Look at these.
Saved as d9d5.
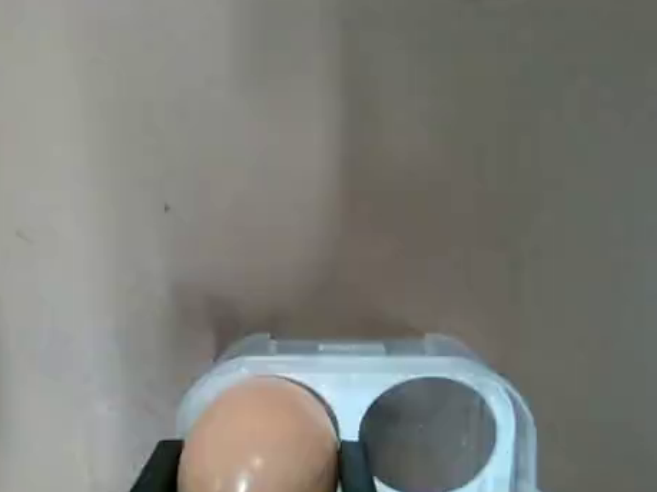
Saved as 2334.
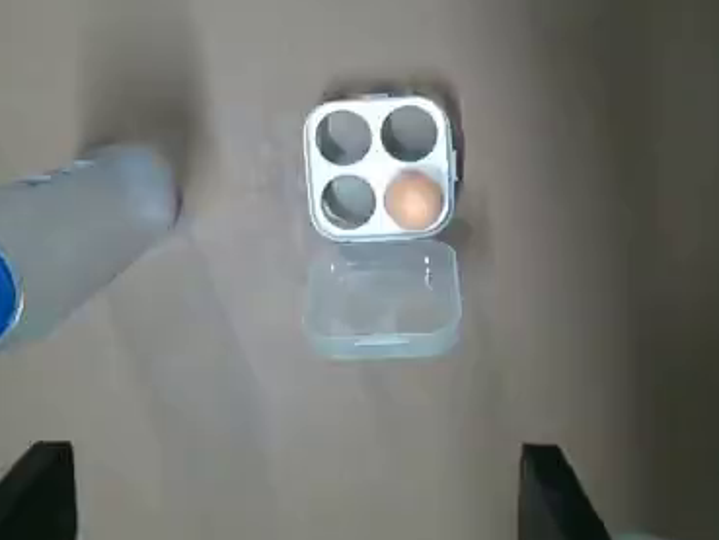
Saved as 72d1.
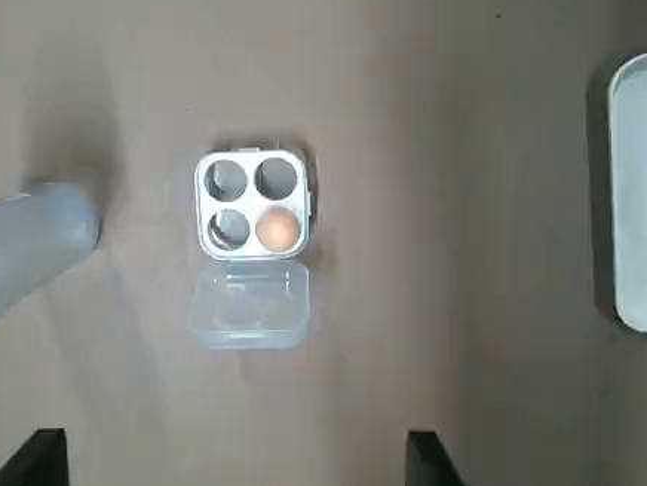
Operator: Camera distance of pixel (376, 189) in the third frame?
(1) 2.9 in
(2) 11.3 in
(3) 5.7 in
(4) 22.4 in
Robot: (4)
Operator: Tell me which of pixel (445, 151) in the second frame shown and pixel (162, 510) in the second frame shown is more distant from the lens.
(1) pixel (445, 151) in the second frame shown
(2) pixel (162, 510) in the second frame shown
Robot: (2)
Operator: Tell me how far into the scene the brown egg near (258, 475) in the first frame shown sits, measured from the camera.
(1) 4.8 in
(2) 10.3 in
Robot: (1)
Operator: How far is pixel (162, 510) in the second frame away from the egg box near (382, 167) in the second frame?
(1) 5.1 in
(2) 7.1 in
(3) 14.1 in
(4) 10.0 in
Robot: (3)
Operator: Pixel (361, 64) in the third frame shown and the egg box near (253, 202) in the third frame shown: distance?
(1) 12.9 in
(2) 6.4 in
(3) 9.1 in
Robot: (2)
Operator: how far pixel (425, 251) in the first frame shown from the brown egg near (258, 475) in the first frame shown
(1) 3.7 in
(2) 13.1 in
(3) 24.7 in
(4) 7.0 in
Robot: (1)
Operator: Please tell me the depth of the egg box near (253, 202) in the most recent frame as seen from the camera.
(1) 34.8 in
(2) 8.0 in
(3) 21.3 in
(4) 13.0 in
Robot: (3)
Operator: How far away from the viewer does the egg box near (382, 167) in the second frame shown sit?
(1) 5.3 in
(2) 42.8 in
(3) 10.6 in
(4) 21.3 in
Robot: (4)
